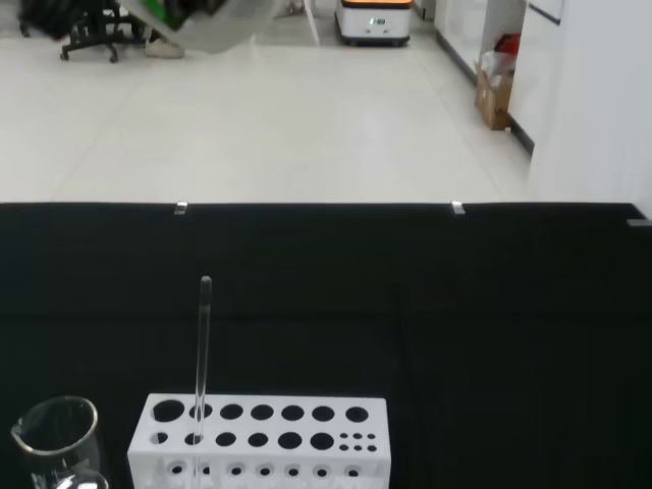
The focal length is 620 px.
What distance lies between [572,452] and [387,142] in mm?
2837

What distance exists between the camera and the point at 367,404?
0.594 metres

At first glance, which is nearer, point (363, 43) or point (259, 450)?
point (259, 450)

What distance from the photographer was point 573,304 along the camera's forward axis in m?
0.893

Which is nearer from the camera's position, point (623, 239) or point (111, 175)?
point (623, 239)

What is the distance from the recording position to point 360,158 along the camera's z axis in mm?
3190

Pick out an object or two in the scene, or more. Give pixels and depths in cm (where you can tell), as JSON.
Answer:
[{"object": "beaker", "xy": [59, 439]}, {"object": "rod", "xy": [204, 345], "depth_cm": 52.2}, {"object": "rack", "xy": [260, 439], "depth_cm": 56.4}]

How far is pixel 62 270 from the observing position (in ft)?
3.052

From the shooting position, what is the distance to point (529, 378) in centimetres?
75.9

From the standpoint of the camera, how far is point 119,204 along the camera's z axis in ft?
3.663

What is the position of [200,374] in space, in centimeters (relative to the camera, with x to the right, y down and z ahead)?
(-10.8, 10.9, 52.5)

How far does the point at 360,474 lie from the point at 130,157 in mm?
2794

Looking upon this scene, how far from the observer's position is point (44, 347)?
0.783 metres

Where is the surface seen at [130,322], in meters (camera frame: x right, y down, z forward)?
(-0.261, 0.103, 0.829)

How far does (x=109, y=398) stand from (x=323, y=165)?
2465 millimetres

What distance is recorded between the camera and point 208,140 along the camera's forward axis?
10.875 feet

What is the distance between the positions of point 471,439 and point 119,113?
3.353 meters

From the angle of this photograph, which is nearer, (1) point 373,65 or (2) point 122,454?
(2) point 122,454
